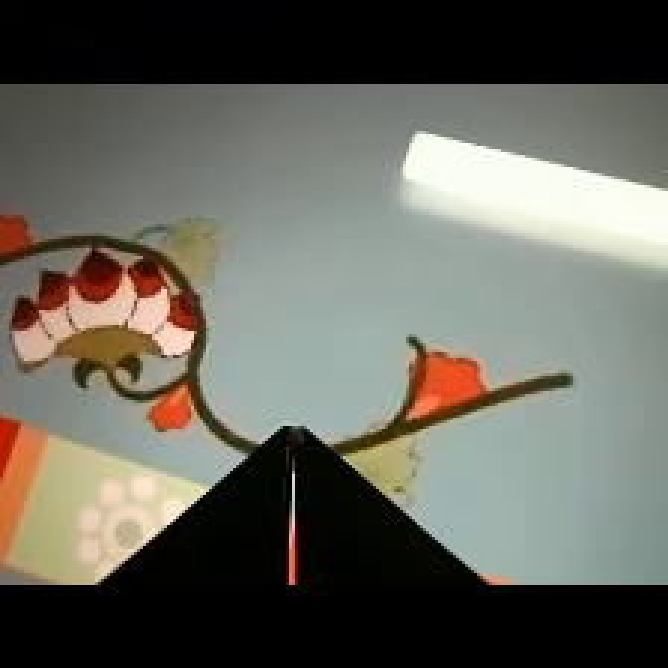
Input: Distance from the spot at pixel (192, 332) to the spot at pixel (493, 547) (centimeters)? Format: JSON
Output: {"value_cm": 19.5}
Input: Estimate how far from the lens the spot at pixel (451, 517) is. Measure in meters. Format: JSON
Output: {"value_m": 0.349}
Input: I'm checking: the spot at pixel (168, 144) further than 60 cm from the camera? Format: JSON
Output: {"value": false}
